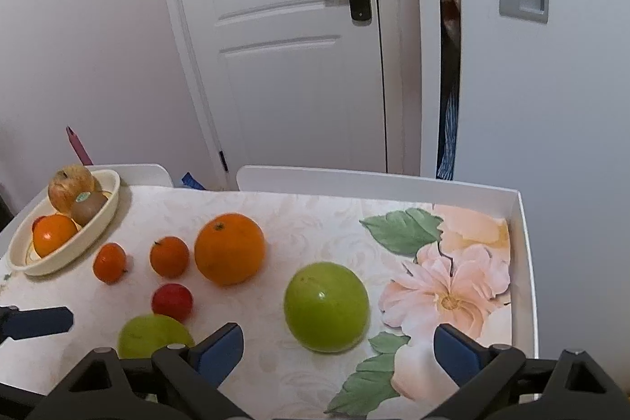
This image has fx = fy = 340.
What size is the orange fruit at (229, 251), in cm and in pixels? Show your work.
Real size ≈ 5.5 cm
Edge pixels: (221, 214), (237, 282)
Size in pixels = √((237 − 221)² + (282 − 214)²) = 70 px
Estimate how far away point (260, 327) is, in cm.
23.1
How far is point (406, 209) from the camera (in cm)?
29.0
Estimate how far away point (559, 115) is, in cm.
25.4
